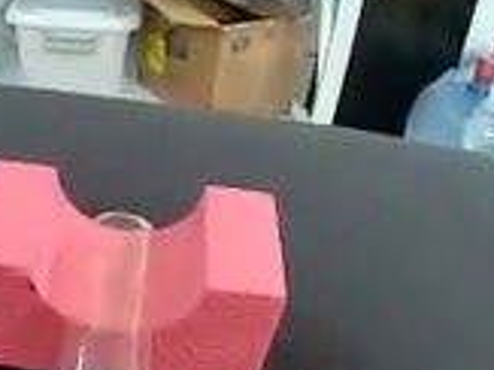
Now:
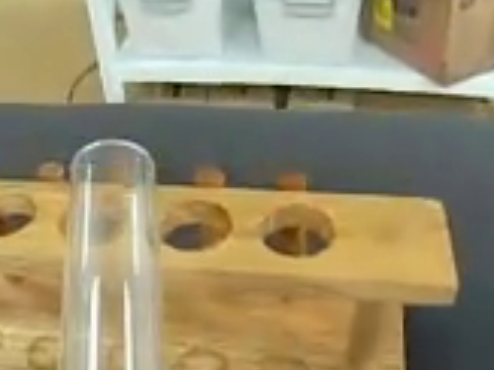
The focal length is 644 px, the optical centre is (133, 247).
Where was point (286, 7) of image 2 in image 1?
[48, 41]
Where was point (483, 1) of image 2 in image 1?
[260, 45]
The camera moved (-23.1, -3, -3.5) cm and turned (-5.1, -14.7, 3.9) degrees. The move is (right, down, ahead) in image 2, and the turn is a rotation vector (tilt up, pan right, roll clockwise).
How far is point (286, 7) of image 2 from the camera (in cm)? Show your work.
Same point in image 1: (48, 41)
Lens distortion: too large to triangulate
Estimated depth ≈ 140.0 cm
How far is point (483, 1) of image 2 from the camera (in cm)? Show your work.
Same point in image 1: (260, 45)
Lens distortion: too large to triangulate
Estimated depth ≈ 126.4 cm
